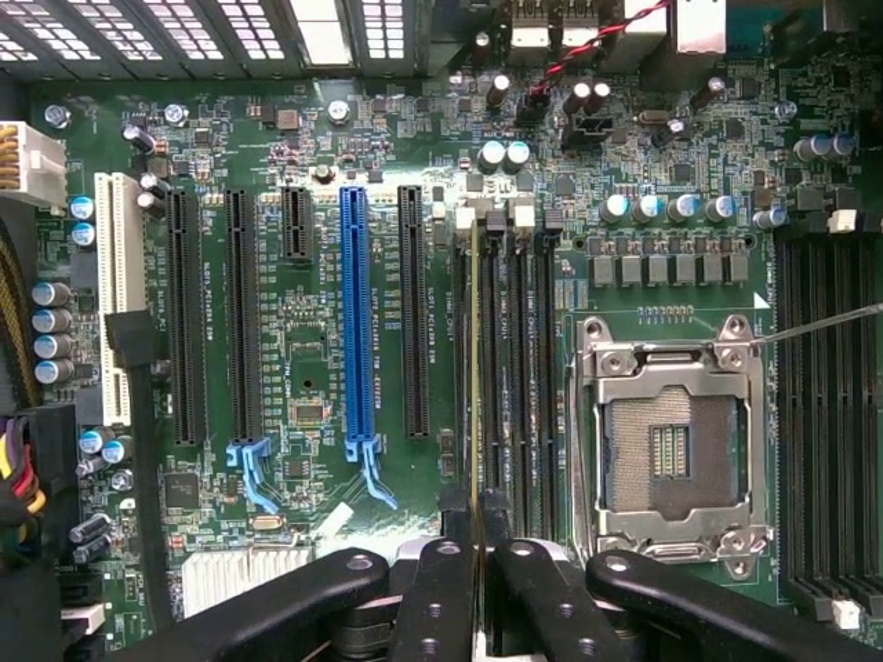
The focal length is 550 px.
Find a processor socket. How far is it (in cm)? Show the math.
Pixel: (667, 444)
Edge pixels: (569, 448), (765, 448)
Size in the image = 765 - 569 = 196 px
Actual size ≈ 7.7 cm
Distance = focal length * actual size / size in the image = 550 * 7.7 / 196 = 21.6 cm
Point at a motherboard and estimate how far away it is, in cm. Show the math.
Pixel: (388, 275)
Edge pixels: (39, 367), (750, 343)
Size in the image = sqrt((750 - 39)^2 + (367 - 343)^2) = 711 px
Actual size ≈ 25.8 cm
Distance = focal length * actual size / size in the image = 550 * 25.8 / 711 = 20.0 cm
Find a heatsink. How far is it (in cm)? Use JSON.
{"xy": [215, 578], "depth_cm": 19.2}
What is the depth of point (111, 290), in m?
0.181
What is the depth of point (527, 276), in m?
0.201
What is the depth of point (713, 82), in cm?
19.4
